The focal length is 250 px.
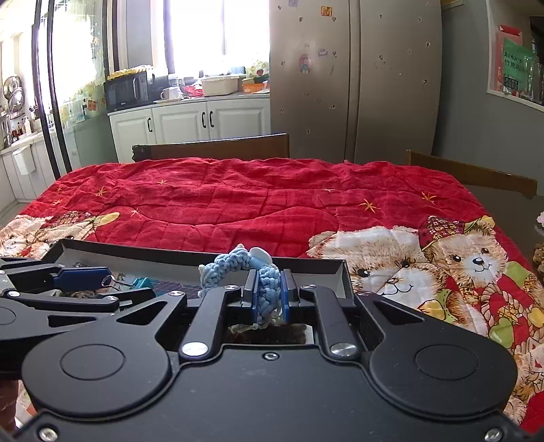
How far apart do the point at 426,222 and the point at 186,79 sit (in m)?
2.043

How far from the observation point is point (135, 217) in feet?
1.122

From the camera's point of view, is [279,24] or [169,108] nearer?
[279,24]

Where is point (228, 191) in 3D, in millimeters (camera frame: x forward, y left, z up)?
(381, 63, 33)

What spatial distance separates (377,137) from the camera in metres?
1.203

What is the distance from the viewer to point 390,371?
4.4cm

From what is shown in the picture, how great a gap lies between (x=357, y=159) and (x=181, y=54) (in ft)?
5.754

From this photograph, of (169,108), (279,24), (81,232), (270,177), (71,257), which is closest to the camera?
(71,257)

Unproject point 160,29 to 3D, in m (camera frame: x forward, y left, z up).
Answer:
(1.635, 0.969, 1.622)

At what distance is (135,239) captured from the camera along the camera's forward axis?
29.7 cm

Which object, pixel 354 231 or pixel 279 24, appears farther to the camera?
pixel 279 24

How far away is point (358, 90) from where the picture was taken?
43.33 inches

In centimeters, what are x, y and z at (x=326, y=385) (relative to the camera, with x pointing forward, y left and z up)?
(4.4, -1.2, -3.6)

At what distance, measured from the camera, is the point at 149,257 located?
0.732 feet

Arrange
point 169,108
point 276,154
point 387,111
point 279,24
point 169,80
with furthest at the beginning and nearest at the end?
point 169,80
point 169,108
point 387,111
point 279,24
point 276,154

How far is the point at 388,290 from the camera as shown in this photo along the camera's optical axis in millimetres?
217

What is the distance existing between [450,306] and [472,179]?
530 mm

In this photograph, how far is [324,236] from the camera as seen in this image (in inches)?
11.65

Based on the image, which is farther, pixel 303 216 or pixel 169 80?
pixel 169 80

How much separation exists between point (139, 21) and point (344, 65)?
6.268 ft

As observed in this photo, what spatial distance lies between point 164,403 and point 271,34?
52.02 inches

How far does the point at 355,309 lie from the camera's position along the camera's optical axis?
0.082 metres

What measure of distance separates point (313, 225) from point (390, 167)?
257 millimetres
